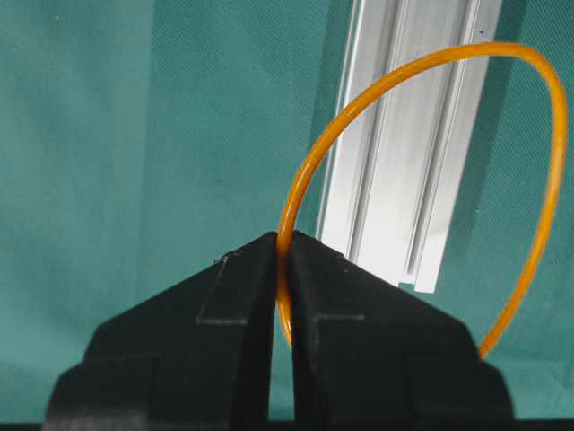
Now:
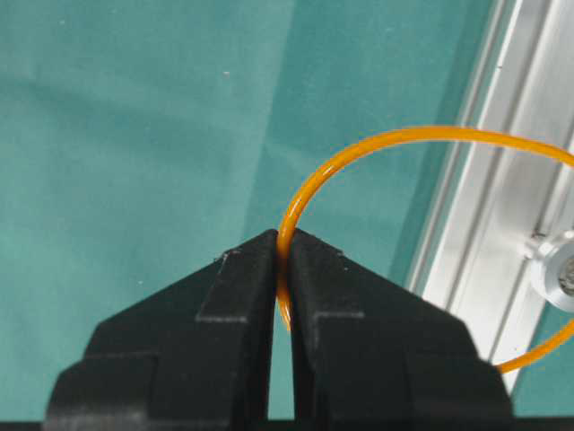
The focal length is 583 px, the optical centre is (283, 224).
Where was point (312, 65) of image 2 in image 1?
out of view
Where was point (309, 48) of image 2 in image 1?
out of view
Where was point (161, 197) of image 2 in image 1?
out of view
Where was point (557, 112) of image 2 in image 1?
out of view
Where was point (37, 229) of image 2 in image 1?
out of view
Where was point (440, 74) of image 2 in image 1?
out of view
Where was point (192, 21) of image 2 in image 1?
out of view
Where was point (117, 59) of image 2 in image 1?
out of view
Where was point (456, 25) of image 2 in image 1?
out of view
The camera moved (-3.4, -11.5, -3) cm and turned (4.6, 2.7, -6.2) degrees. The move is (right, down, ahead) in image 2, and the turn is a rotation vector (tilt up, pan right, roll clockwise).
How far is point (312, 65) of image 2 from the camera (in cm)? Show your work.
Match in image 1: out of view, so can't triangulate
Estimated depth ≈ 27.9 cm
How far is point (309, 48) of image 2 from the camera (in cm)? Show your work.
Match in image 1: out of view, so can't triangulate
Estimated depth ≈ 27.6 cm
